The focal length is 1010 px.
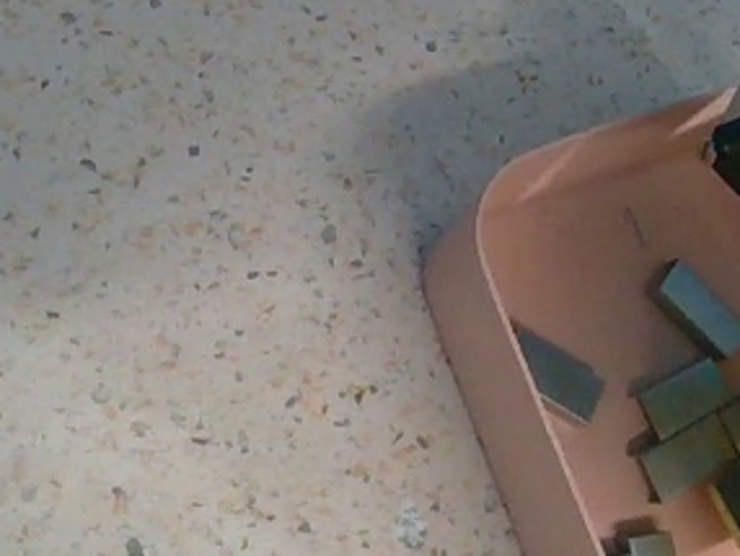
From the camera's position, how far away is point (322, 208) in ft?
0.82

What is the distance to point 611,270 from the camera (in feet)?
0.91

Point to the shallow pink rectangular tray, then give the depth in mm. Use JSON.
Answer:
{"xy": [482, 285], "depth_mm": 224}

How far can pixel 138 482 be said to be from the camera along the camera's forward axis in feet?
0.73

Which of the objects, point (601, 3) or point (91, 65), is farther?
point (601, 3)

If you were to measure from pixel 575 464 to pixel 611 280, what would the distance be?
0.163 feet

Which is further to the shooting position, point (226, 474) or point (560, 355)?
point (560, 355)

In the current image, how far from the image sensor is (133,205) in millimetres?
234

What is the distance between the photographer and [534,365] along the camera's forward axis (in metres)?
0.26

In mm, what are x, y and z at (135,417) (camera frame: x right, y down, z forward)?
(-52, 31, 225)

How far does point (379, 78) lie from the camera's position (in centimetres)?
26.4

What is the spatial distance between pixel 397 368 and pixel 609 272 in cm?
6.7

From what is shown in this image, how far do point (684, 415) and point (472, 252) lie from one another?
84 mm

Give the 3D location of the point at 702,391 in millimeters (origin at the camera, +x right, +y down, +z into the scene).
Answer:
(86, 29, 273)

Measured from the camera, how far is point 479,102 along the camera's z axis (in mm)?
275

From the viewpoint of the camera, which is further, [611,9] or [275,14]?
[611,9]

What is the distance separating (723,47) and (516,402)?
0.15 meters

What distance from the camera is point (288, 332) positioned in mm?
242
